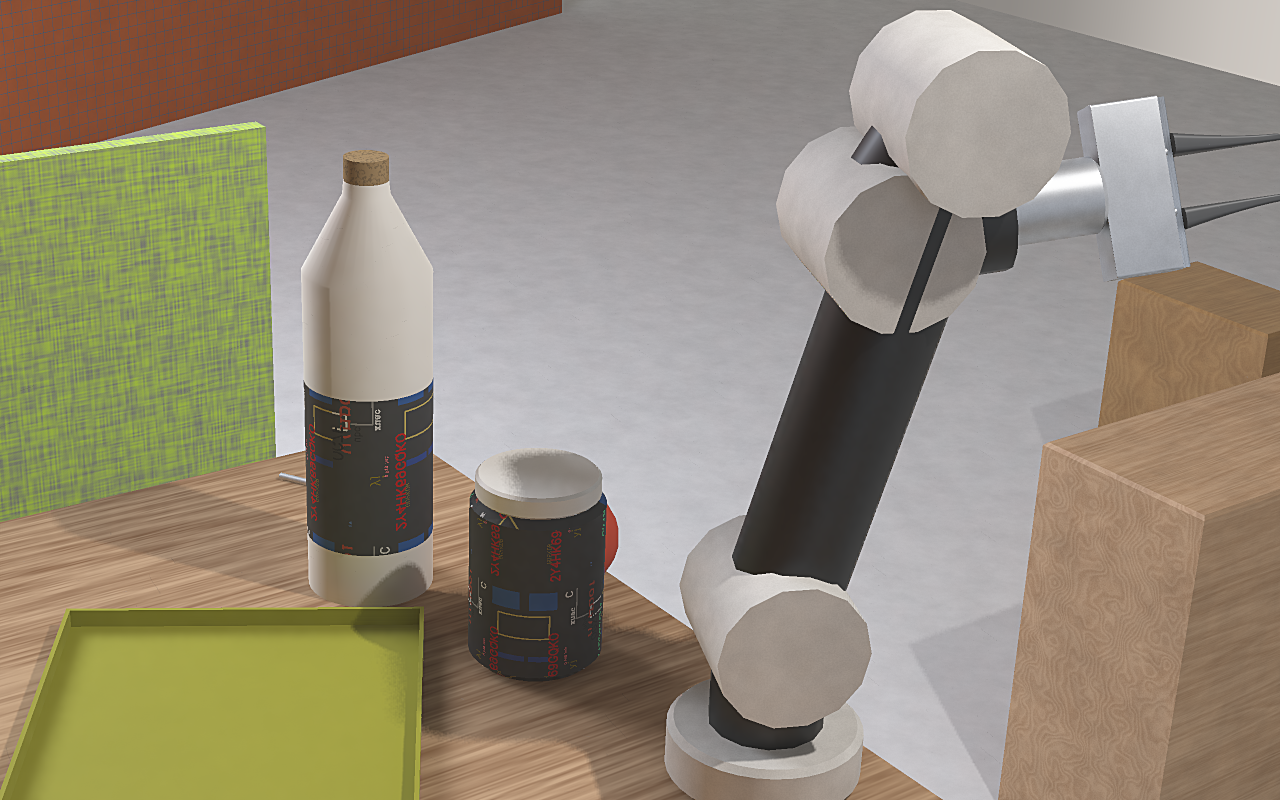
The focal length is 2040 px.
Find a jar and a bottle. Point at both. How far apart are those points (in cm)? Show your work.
Jar: pixel (536, 564), depth ~ 129.1 cm
Bottle: pixel (368, 397), depth ~ 135.4 cm
Offset across the image ~ 15.6 cm
Depth offset = 135.4 - 129.1 = 6.3 cm
Distance = sqrt(offset across the image**2 + depth offset**2) = sqrt(15.6**2 + 6.3**2) = 16.8 cm
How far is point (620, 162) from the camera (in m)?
4.929
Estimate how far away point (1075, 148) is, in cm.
521.7
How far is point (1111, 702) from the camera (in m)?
2.243
